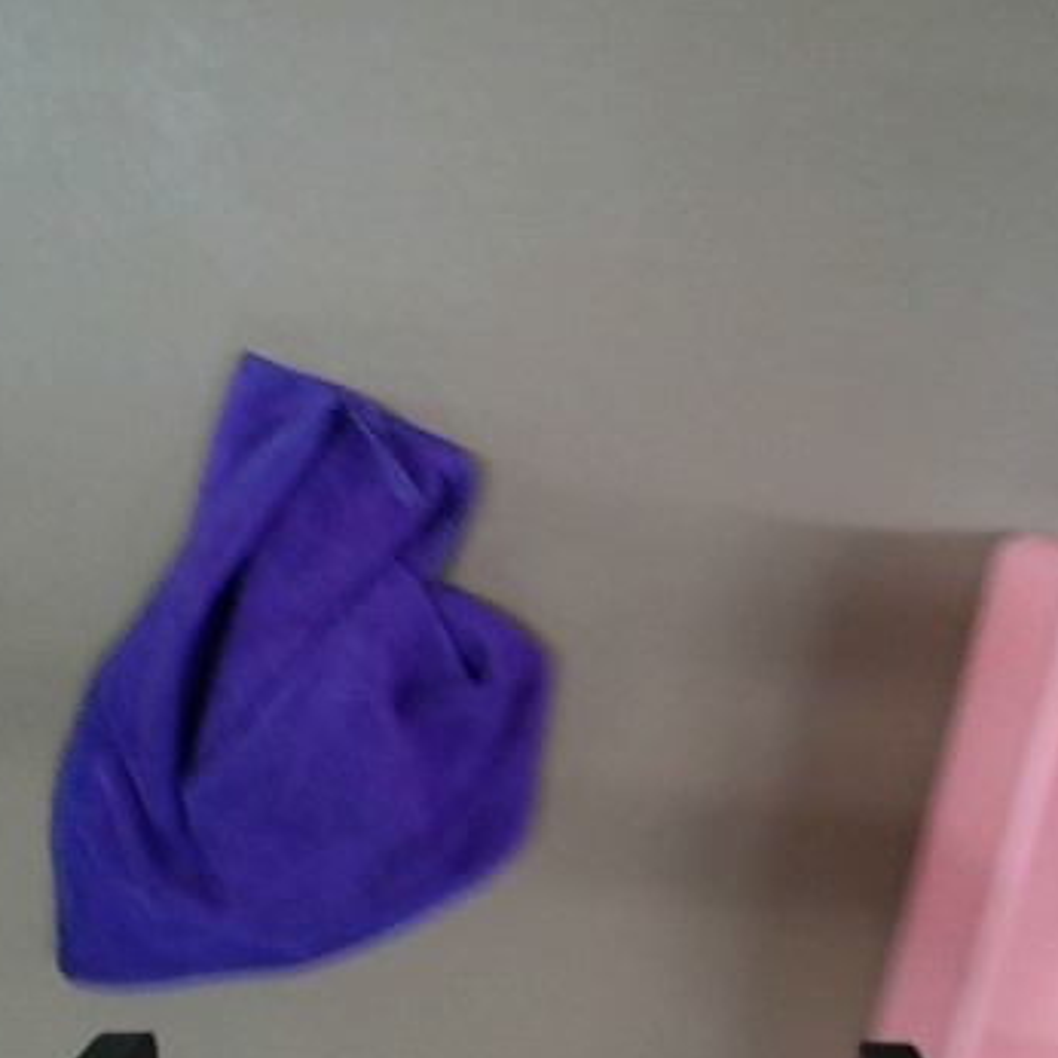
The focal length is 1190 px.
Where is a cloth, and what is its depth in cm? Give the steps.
Location: (301, 753)
Edges: (119, 641), (521, 828)
Apparent size = √((521 - 119)² + (828 - 641)²) = 443 px
True size ≈ 16.0 cm
Depth = focal length × true size / apparent size = 1190 × 16.0 / 443 = 43.0 cm
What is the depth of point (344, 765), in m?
0.42
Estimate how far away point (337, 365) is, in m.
0.41
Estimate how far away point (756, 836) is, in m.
0.45
